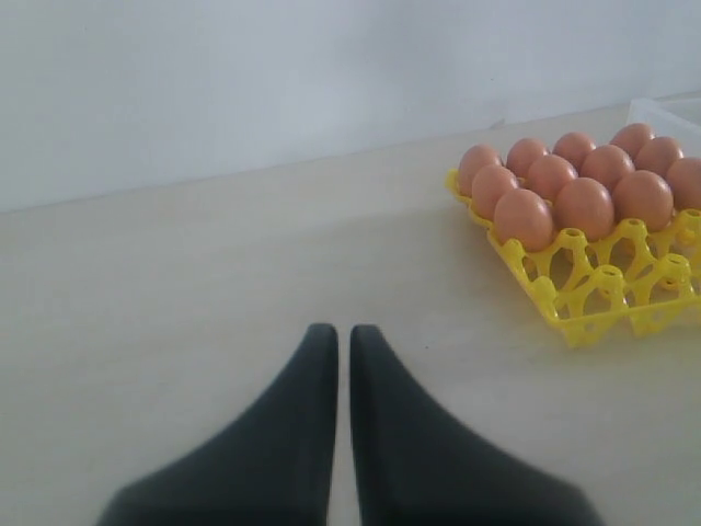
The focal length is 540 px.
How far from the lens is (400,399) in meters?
0.084

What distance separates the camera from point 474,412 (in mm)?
253

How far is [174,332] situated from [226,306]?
0.115 ft

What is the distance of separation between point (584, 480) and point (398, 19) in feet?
1.390

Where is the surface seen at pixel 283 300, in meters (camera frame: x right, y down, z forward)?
(-0.042, 0.040, 0.344)

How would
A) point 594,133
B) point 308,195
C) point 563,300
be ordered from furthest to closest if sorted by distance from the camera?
1. point 594,133
2. point 308,195
3. point 563,300

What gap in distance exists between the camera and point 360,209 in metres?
0.449

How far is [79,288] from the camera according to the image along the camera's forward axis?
1.246 ft

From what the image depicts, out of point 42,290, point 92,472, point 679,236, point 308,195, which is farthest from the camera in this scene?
point 308,195

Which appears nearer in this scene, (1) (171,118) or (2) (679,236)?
(2) (679,236)

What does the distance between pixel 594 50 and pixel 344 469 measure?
538mm

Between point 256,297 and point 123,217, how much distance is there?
0.190 metres

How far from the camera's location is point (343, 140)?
22.01 inches

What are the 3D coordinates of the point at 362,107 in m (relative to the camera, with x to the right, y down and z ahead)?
(0.014, -0.132, 0.545)

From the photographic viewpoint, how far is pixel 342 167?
53.3cm

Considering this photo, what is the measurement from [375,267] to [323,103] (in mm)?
227

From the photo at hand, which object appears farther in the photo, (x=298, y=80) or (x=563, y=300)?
(x=298, y=80)

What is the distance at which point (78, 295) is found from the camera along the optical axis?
1.219 ft

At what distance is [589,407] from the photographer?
0.827 ft

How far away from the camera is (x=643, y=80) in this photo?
2.055 ft

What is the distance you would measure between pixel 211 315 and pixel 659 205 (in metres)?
0.280

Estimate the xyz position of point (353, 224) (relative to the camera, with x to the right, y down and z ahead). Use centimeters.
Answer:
(0.4, -1.2, 42.8)

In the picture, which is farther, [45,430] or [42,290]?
[42,290]
